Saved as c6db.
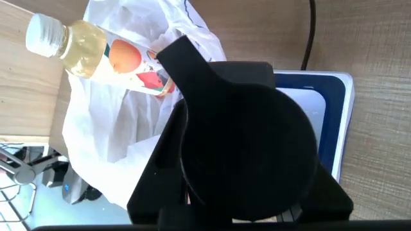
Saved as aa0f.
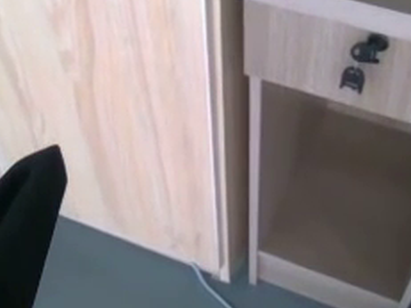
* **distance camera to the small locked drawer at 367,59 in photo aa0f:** 59.5 centimeters
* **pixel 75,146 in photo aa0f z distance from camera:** 93.5 centimeters
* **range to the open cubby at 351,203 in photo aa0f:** 107.9 centimeters
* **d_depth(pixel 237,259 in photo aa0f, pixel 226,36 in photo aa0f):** 37.1 centimeters
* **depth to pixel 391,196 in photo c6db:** 17.3 centimeters
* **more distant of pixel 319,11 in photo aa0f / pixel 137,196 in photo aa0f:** Pixel 137,196 in photo aa0f
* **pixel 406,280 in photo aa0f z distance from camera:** 96.1 centimeters
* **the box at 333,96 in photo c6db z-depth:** 14.7 centimeters
